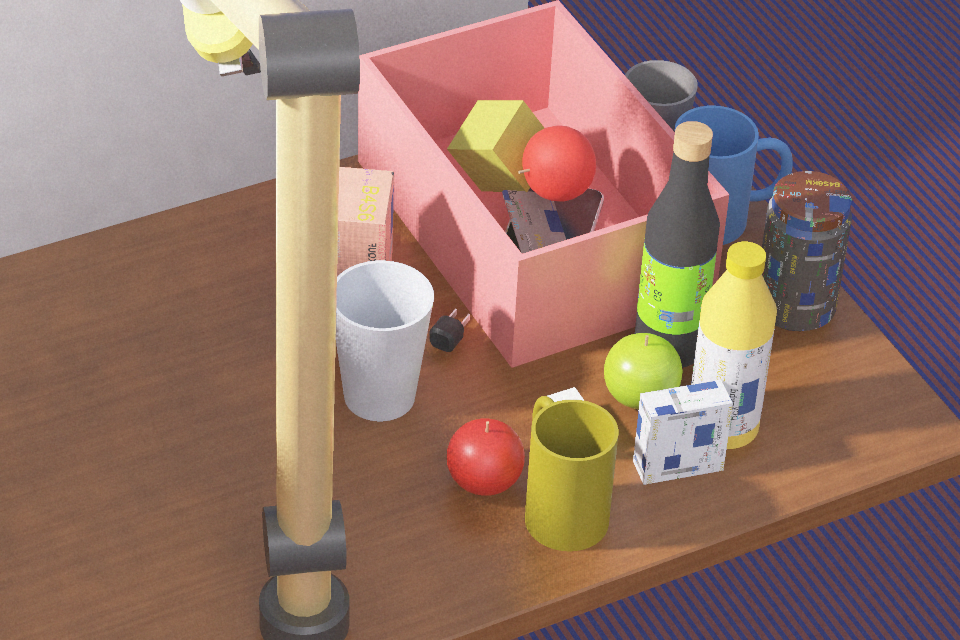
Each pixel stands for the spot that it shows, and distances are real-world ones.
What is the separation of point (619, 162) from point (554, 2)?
160 millimetres

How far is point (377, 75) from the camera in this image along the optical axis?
241.2 centimetres

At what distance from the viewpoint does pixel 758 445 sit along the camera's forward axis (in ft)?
7.433

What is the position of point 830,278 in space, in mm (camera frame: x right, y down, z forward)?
(296, -35, 2329)

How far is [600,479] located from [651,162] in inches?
15.43

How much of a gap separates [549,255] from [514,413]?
13.6 cm

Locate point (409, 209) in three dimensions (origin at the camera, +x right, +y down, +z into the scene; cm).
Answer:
(-6.2, -9.7, 243.0)

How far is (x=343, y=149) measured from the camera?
9.438 ft

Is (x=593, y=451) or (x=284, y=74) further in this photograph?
(x=593, y=451)

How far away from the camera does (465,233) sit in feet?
7.635

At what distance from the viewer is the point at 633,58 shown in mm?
3818

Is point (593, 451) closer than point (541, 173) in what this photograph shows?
Yes

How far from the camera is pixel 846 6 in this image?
3928 millimetres

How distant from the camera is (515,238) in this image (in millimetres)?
2426

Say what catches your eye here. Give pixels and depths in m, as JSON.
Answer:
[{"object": "bottle", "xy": [738, 338], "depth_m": 2.177}, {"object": "cup", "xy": [381, 336], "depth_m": 2.188}]

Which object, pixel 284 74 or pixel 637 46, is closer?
pixel 284 74

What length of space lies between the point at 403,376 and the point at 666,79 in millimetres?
437

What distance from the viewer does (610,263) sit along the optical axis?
2296 mm
